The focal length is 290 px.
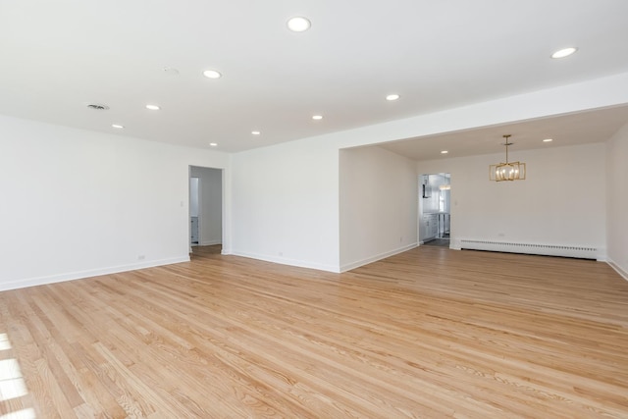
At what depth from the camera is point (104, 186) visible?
525 centimetres

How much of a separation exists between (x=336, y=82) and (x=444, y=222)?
10750mm

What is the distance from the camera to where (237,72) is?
2838 mm

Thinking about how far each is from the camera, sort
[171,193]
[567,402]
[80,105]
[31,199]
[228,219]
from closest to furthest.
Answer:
1. [567,402]
2. [80,105]
3. [31,199]
4. [171,193]
5. [228,219]

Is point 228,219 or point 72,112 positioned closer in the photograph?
point 72,112

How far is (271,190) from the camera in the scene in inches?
252

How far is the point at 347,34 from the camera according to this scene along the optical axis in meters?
2.24

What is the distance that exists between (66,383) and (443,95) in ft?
14.4

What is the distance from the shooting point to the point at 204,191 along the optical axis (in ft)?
29.6

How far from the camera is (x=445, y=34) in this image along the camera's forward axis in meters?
2.24

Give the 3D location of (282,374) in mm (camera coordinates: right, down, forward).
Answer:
(-232, 1200, 2107)

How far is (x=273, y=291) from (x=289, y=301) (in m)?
0.52

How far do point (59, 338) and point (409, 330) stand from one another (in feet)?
10.9

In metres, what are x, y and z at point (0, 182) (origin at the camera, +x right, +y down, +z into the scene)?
(-4.59, -0.40, 4.24)

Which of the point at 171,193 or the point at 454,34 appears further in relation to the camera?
the point at 171,193

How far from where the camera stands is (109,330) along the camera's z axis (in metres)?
2.87

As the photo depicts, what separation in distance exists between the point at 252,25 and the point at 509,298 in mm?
4291

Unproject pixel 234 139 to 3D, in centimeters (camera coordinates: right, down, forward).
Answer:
(-159, -138, 575)

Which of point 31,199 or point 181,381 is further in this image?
point 31,199

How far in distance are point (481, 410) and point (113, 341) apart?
2945mm

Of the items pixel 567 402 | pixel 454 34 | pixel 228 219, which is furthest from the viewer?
pixel 228 219

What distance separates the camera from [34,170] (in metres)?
4.54

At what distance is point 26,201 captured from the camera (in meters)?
4.46
